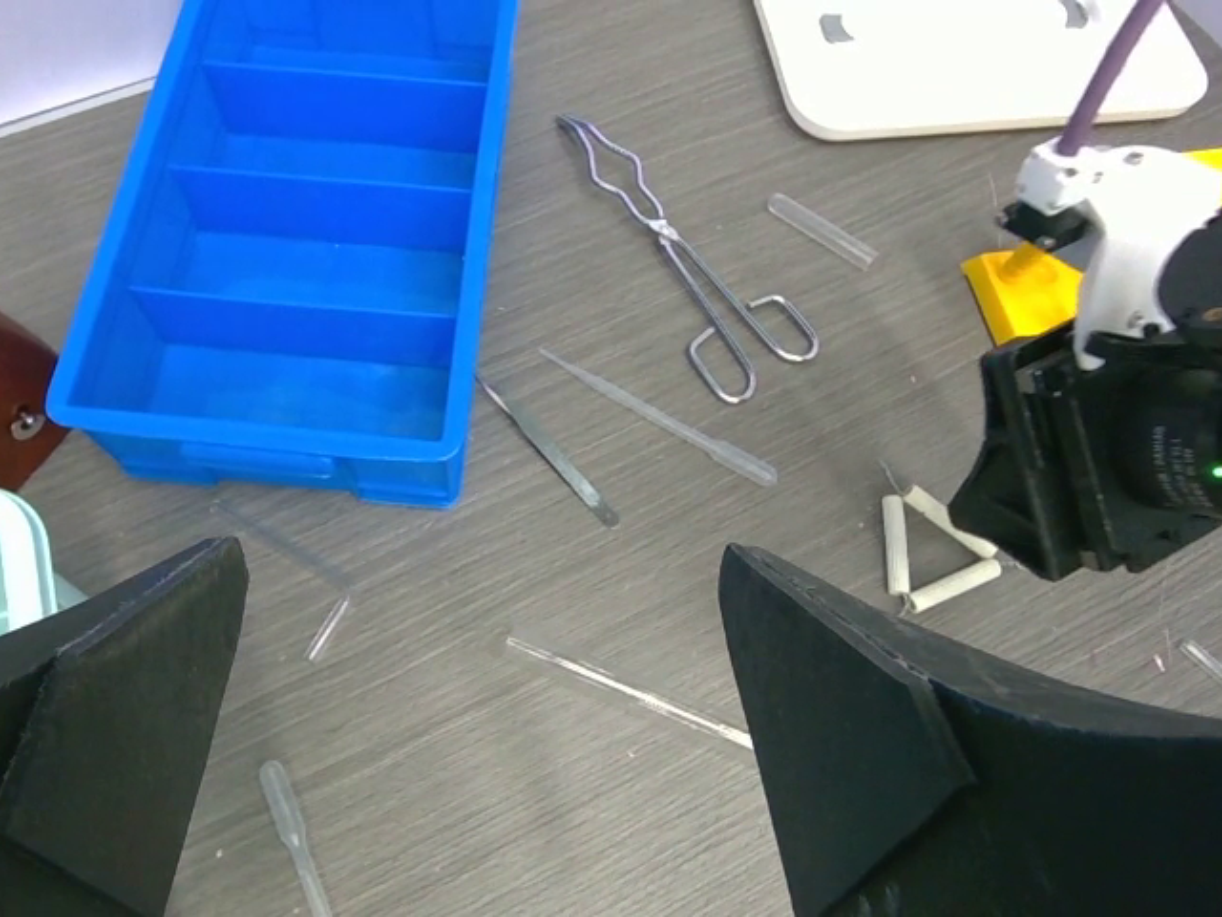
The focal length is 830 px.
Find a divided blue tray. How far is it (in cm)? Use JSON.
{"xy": [266, 363], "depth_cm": 48.6}
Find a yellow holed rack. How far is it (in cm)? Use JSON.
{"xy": [1026, 285], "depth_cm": 50.2}
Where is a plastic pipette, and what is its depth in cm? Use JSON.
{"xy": [749, 467], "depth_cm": 46.6}
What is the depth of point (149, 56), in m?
0.582
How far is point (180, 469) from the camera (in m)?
0.442
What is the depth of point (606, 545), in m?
0.451
